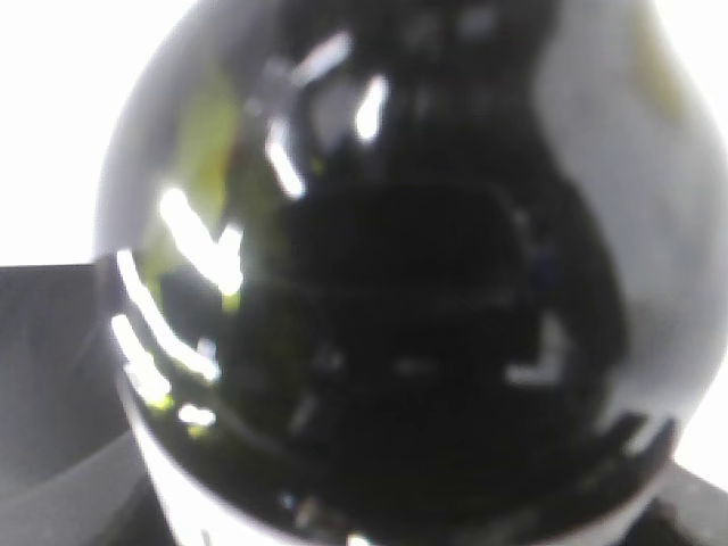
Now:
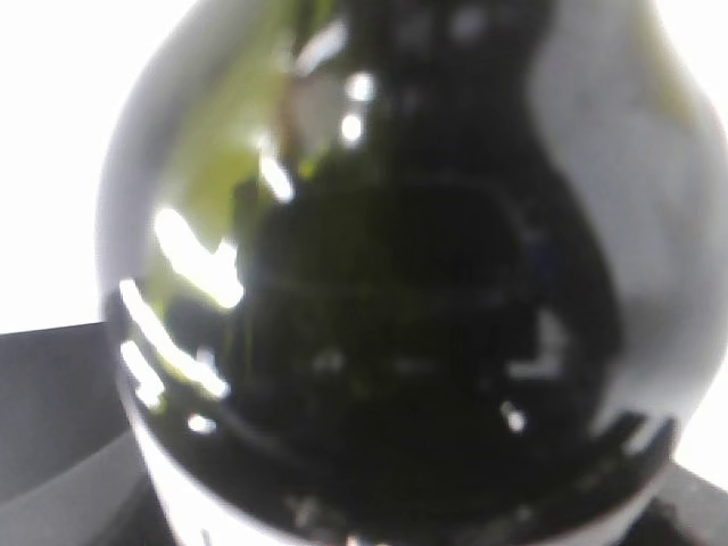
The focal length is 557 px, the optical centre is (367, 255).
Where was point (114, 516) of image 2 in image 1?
on the gripper
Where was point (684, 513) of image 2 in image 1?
on the gripper
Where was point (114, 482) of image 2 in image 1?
on the gripper
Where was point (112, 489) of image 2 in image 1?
on the gripper
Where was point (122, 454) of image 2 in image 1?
on the gripper
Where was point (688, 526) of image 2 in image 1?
on the gripper
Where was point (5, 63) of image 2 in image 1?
out of view
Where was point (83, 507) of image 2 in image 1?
on the gripper
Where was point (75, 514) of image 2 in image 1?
on the gripper
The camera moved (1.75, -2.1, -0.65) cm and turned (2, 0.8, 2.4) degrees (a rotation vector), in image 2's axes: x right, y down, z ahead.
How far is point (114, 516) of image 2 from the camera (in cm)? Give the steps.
Same point in image 1: it moves with the camera, so can't triangulate
Estimated depth ≈ 6.6 cm
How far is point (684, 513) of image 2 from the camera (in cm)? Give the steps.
Same point in image 1: it moves with the camera, so can't triangulate
Estimated depth ≈ 6.7 cm
